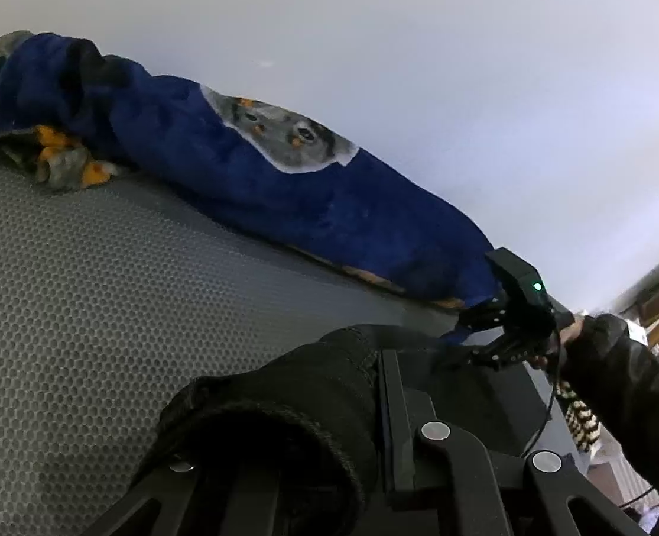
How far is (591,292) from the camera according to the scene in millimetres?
1024

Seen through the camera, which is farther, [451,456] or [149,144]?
[149,144]

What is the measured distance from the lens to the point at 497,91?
1.191ft

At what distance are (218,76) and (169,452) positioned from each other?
30.6 cm

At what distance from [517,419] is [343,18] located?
1.953 ft

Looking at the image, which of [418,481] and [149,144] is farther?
[149,144]

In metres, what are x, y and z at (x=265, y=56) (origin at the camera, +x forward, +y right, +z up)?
(0.281, -0.060, 0.186)

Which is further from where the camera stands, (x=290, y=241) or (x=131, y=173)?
(x=290, y=241)

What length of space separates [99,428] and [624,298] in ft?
6.169

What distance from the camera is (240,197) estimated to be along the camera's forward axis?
257 millimetres

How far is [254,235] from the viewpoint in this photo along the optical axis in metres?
0.329

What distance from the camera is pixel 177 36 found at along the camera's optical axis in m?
0.241

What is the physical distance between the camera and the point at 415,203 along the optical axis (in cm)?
35.5

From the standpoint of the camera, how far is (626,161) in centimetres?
51.3

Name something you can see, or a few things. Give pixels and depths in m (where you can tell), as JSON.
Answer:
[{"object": "white wall", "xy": [420, 41], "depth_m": 0.301}, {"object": "blue blanket", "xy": [255, 183], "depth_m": 0.253}, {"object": "grey honeycomb-textured mattress", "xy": [36, 278]}]

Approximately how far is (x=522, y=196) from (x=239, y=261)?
466 mm

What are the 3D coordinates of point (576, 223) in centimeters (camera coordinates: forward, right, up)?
(64.2, 52.2, 9.3)

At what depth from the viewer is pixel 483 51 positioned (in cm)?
31.8
